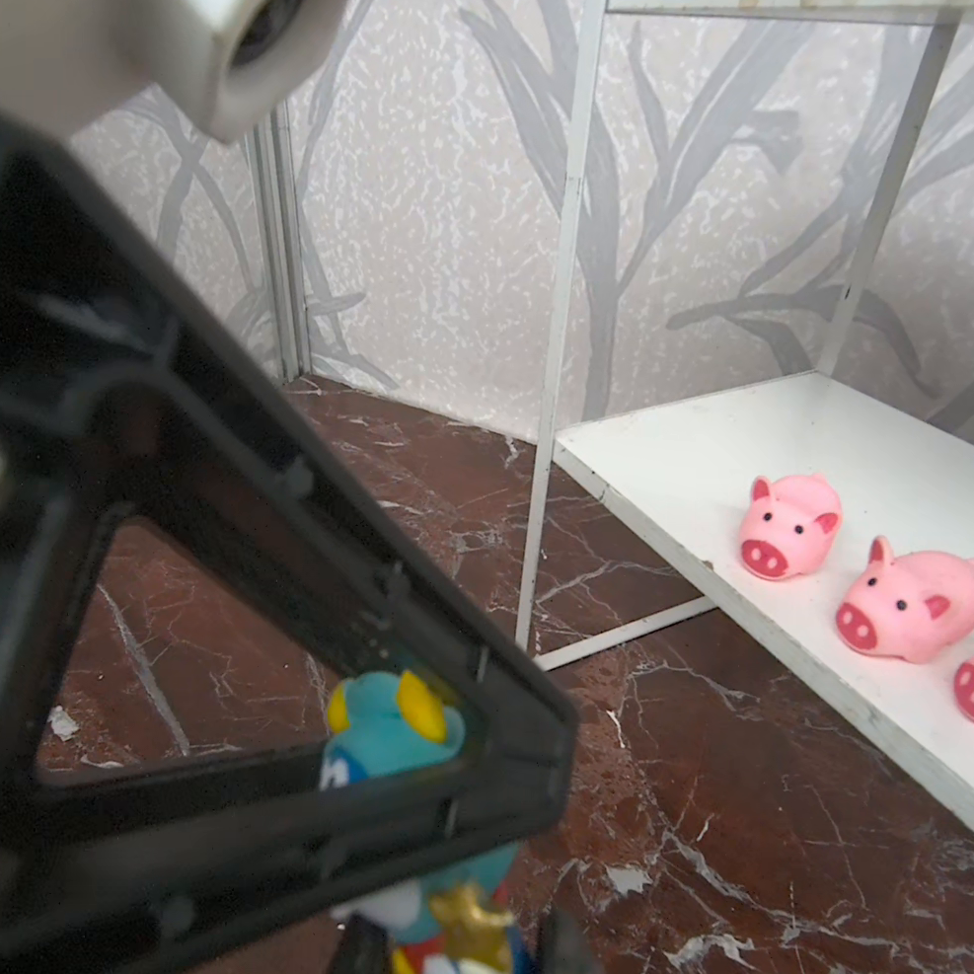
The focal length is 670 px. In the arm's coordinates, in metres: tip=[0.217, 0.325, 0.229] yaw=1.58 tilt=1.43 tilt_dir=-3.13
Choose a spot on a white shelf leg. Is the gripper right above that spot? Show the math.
White shelf leg: at (590, 68)
Where the gripper would land: (443, 941)
Offset right in the image: about 0.057 m
Offset up in the image: about 0.256 m
Image right, in the arm's axes = (cos(yaw), sin(yaw)) = (cos(1.58), sin(1.58)) = (-0.009, 1.000)
Image up, in the arm's axes = (-sin(yaw), cos(yaw)) = (-1.000, -0.009)
Move = offset right * image right + offset up * image up = 0.057 * (-0.009, 1.000) + 0.256 * (-1.000, -0.009) = (-0.257, 0.055) m
Goal = tip + move = (0.217, 0.325) + (-0.257, 0.055) = (-0.040, 0.380) m
Length of the move = sqrt((-0.257)^2 + 0.055^2) = 0.263 m
Lined up (within 0.02 m)? 0.263 >= 0.02, so no
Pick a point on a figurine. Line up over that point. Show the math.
Figurine: at (913, 607)
Where the gripper would land: (443, 941)
Offset right in the image: about 0.146 m
Offset up in the image: about 0.115 m
Image right, in the arm's axes = (cos(yaw), sin(yaw)) = (cos(1.58), sin(1.58)) = (-0.009, 1.000)
Image up, in the arm's axes = (-sin(yaw), cos(yaw)) = (-1.000, -0.009)
Move = offset right * image right + offset up * image up = 0.146 * (-0.009, 1.000) + 0.115 * (-1.000, -0.009) = (-0.116, 0.145) m
Goal = tip + move = (0.217, 0.325) + (-0.116, 0.145) = (0.101, 0.470) m
Length of the move = sqrt((-0.116)^2 + 0.145^2) = 0.186 m
Lined up to begin with (within 0.02 m)? 0.186 >= 0.02, so no
